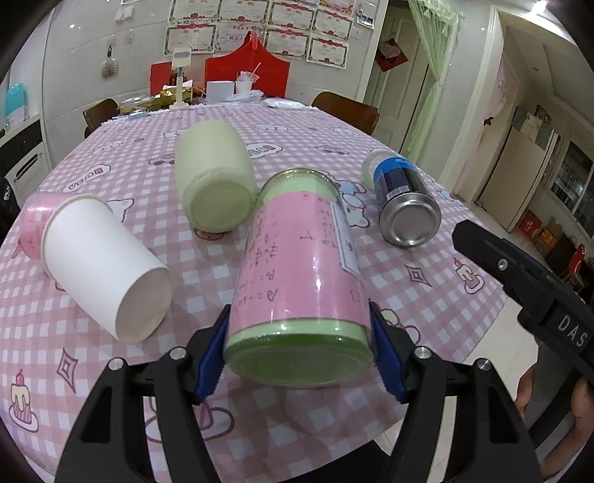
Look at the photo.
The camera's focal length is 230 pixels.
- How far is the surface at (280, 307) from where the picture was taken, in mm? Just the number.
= 78
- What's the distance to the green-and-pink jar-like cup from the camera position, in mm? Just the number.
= 85
